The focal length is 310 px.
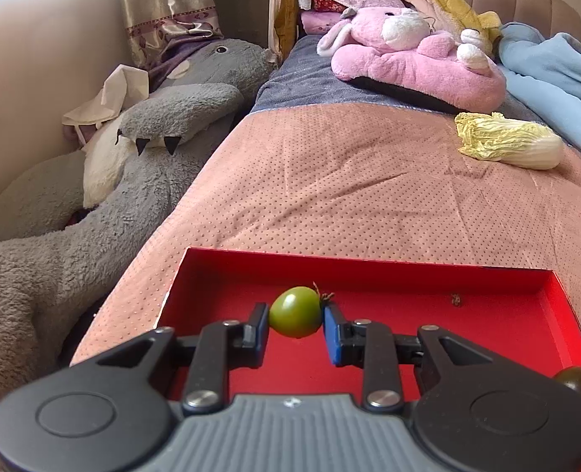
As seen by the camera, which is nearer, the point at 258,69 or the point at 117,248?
the point at 117,248

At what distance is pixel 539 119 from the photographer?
1.966 feet

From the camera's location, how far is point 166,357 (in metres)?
0.084

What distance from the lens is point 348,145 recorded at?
38.3 centimetres

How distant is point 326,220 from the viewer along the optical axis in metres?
0.297

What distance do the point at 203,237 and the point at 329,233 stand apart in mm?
116

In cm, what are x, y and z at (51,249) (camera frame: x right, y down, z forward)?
(-50.4, 3.0, 51.3)

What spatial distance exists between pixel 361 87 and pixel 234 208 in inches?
16.09

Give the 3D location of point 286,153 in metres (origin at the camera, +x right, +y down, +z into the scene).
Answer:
(-0.004, -0.099, 0.364)

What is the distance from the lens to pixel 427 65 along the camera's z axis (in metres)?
0.462

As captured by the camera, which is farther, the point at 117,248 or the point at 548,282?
the point at 117,248

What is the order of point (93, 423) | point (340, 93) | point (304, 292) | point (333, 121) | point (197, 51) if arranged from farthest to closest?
point (197, 51) > point (340, 93) > point (333, 121) > point (304, 292) > point (93, 423)

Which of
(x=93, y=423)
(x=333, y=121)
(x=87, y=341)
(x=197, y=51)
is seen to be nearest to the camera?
(x=93, y=423)

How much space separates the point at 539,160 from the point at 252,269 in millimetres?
478

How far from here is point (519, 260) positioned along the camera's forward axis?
27.0 centimetres

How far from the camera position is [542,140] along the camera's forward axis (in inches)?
14.17

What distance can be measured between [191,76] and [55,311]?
89.3 cm

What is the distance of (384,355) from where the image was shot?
79 millimetres

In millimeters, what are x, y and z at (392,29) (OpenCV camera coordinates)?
(198, -402, 482)

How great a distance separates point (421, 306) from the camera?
231 mm

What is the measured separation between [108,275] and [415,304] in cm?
56.7

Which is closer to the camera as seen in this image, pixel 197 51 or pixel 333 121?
pixel 333 121

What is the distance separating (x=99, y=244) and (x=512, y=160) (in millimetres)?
783
